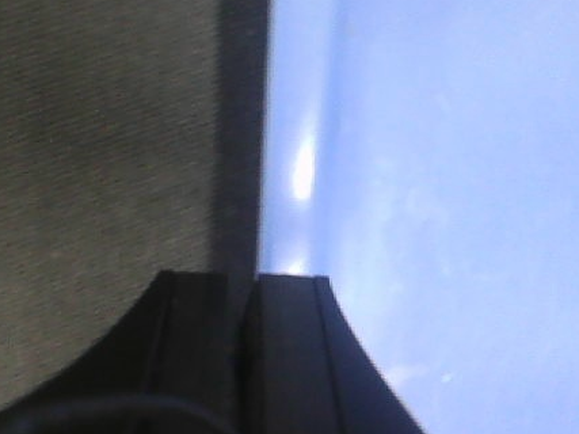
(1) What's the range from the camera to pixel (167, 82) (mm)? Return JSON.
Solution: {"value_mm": 175}
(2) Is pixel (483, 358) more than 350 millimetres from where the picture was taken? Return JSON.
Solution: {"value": false}
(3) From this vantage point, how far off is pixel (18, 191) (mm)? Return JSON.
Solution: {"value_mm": 174}
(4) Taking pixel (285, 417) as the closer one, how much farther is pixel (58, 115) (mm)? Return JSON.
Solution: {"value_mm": 92}
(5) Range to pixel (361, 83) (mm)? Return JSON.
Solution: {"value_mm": 181}
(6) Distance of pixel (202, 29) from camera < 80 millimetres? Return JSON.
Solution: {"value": false}
